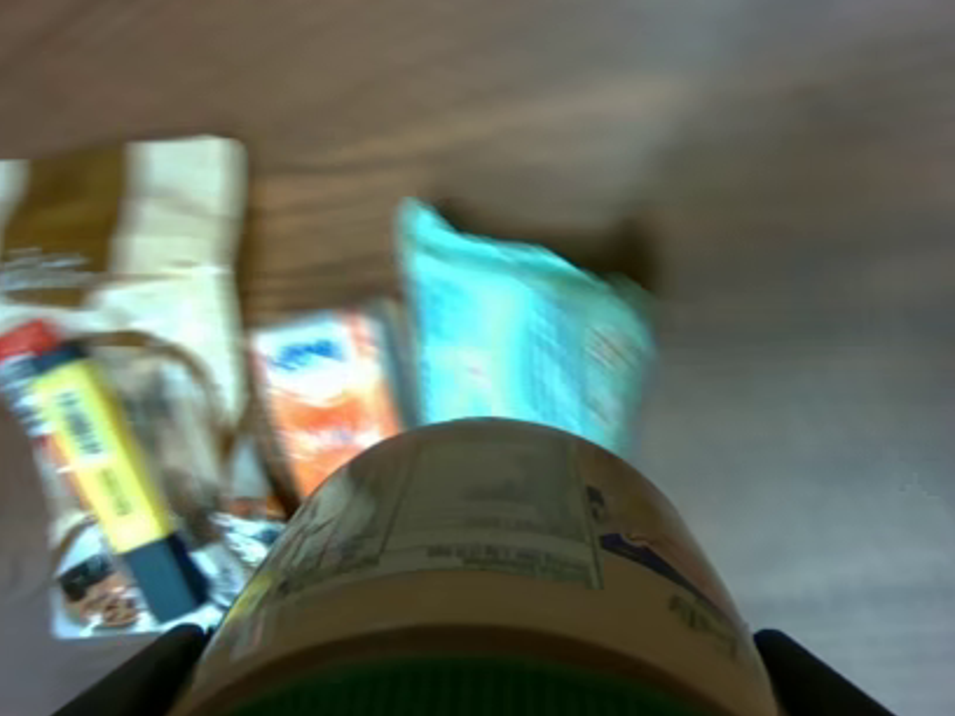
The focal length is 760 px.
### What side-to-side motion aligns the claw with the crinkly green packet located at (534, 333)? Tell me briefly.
1.4 cm right to line up with the crinkly green packet located at (534, 333).

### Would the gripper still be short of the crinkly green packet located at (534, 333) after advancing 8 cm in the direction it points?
Yes.

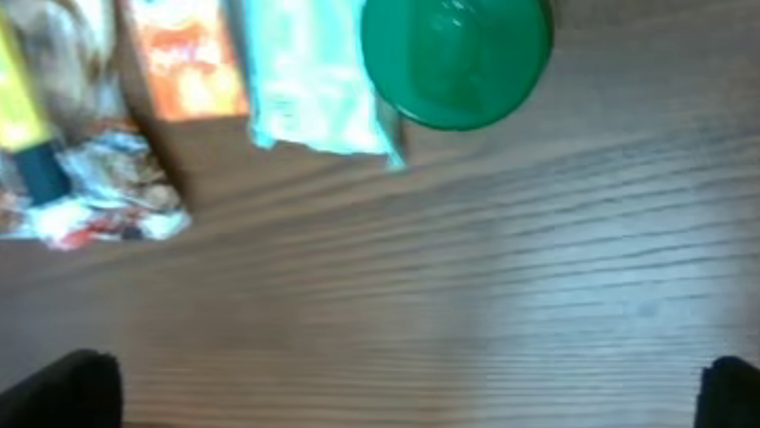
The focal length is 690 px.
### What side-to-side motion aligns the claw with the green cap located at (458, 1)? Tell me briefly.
1.4 cm right to line up with the green cap located at (458, 1).

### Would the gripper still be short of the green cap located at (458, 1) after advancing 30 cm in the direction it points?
No.

